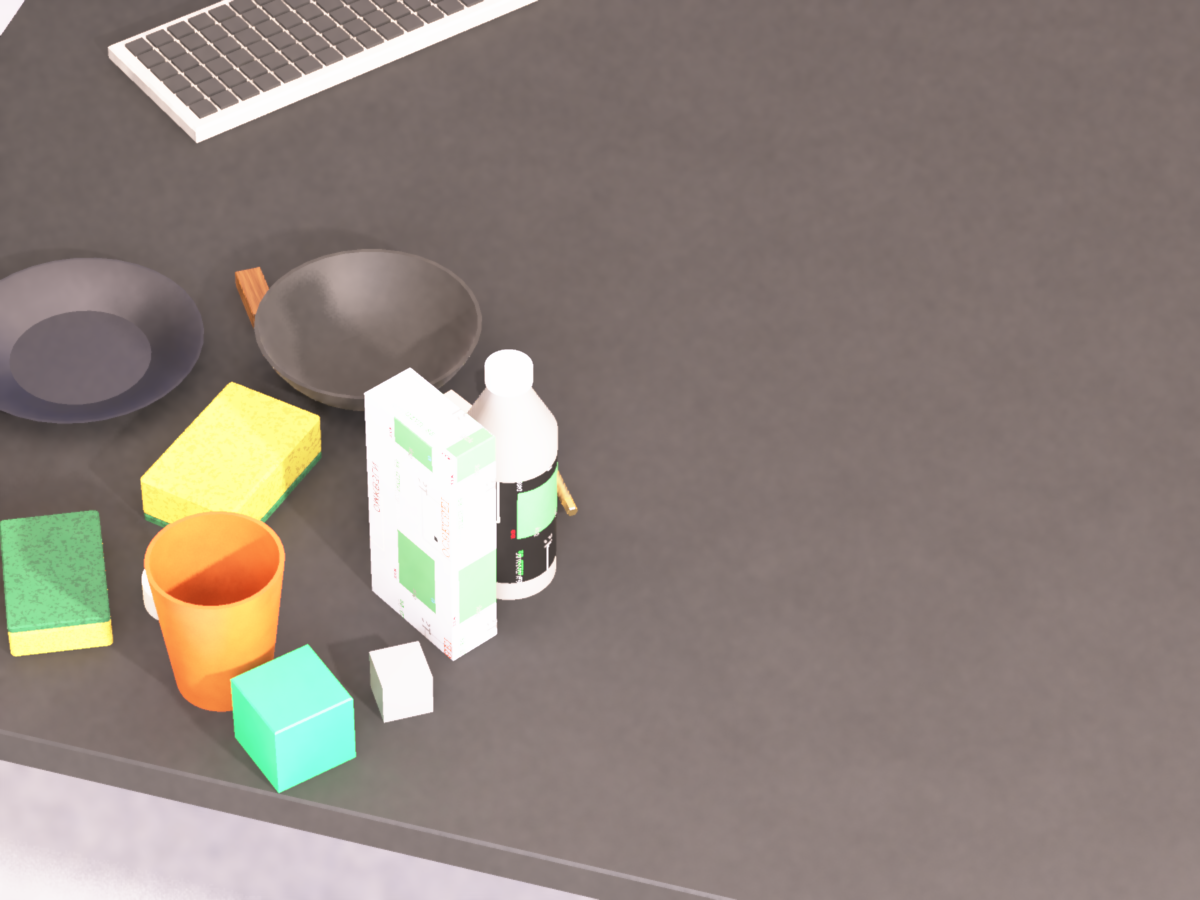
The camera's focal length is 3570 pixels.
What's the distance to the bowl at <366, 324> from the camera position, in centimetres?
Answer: 255cm
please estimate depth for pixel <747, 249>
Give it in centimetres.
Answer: 263cm
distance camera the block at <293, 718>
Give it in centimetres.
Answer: 221cm
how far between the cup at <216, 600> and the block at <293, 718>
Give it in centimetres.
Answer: 13cm
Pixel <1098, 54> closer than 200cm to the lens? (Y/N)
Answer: N
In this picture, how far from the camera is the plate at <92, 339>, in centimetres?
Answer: 254cm
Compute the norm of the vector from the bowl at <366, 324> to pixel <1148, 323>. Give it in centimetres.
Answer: 56cm
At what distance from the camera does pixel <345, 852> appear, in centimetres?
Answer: 312cm
